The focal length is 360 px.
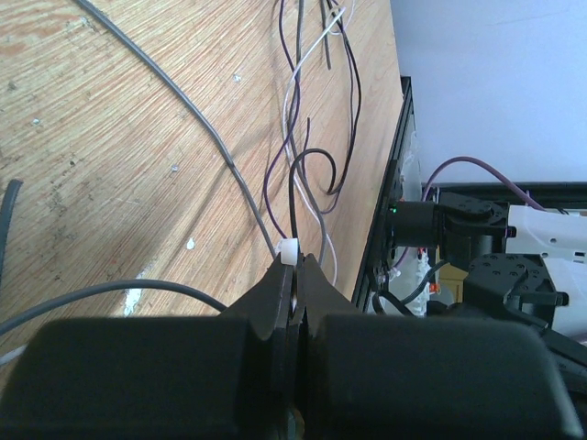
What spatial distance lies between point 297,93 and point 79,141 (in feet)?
0.542

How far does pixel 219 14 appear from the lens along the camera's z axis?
0.178 meters

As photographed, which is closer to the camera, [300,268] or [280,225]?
[300,268]

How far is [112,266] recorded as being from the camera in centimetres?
12.9

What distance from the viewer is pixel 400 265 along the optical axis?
590 millimetres

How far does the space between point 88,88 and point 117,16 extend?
31 mm

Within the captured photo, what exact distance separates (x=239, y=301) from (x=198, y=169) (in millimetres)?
94

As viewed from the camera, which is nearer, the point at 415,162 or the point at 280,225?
the point at 280,225

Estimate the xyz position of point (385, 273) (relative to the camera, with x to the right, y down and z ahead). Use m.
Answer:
(0.119, 0.068, 0.466)

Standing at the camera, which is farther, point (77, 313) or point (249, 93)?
point (249, 93)

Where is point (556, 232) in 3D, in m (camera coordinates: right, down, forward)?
(0.277, 0.012, 0.375)

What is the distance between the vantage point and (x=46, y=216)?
0.108 m

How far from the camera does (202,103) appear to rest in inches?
6.66

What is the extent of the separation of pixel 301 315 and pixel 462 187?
80.5 cm

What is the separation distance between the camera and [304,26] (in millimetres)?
265

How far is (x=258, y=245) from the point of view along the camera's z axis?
21.8cm

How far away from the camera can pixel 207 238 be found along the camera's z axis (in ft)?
0.577
